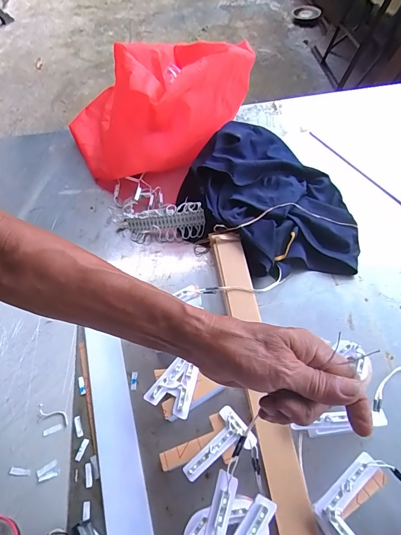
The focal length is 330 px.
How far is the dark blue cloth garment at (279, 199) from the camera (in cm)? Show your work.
Edge pixels: (200, 150), (353, 275)
Real size ≈ 34.0 cm
Apparent size = √((353 − 200)² + (275 − 150)²) = 198 px
Distance = focal length × real size / apparent size = 330 × 34.0 / 198 = 56.7 cm
